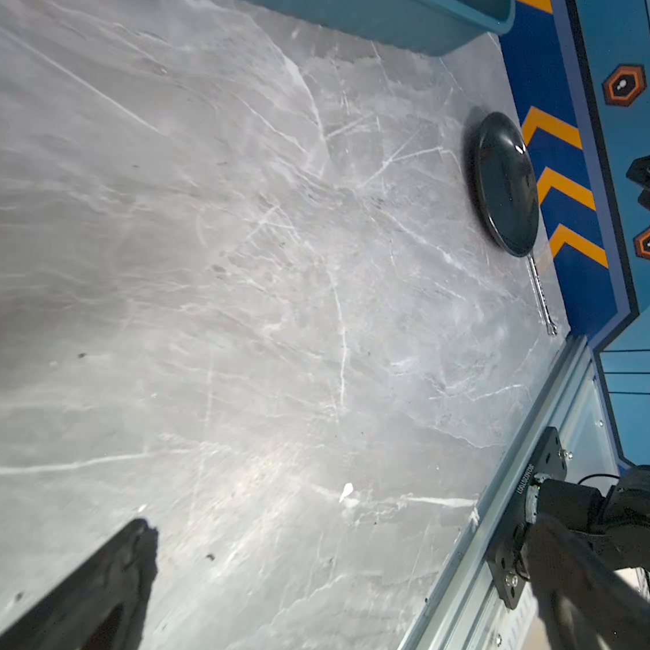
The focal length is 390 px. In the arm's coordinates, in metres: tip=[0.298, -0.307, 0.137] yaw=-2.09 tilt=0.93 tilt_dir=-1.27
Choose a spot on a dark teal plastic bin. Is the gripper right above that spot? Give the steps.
Dark teal plastic bin: at (400, 13)
Going straight down, the gripper lands at: (165, 468)
Gap right in the image: about 0.115 m
Gap up in the image: about 0.268 m
Image right, in the arm's axes = (cos(yaw), sin(yaw)) = (cos(-2.09), sin(-2.09)) = (-0.496, -0.868)
Image up, in the arm's axes = (-sin(yaw), cos(yaw)) = (0.868, -0.496)
Move = gap right * image right + gap up * image up = 0.115 * (-0.496, -0.868) + 0.268 * (0.868, -0.496) = (0.176, -0.233) m
Target = tip + move = (0.298, -0.307) + (0.176, -0.233) = (0.474, -0.540) m
Length of the move = sqrt(0.176^2 + (-0.233)^2) = 0.292 m
Lined up (within 0.02 m)? 0.292 >= 0.02, so no
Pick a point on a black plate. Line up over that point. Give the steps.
Black plate: at (504, 180)
Going straight down, the gripper lands at: (165, 468)
Gap right in the image: about 0.353 m
Gap up in the image: about 0.256 m
Image right, in the arm's axes = (cos(yaw), sin(yaw)) = (cos(-2.09), sin(-2.09)) = (-0.496, -0.868)
Image up, in the arm's axes = (-sin(yaw), cos(yaw)) = (0.868, -0.496)
Move = gap right * image right + gap up * image up = 0.353 * (-0.496, -0.868) + 0.256 * (0.868, -0.496) = (0.047, -0.433) m
Target = tip + move = (0.298, -0.307) + (0.047, -0.433) = (0.345, -0.740) m
Length of the move = sqrt(0.047^2 + (-0.433)^2) = 0.436 m
Lined up before the move (within 0.02 m)? 0.436 >= 0.02, so no
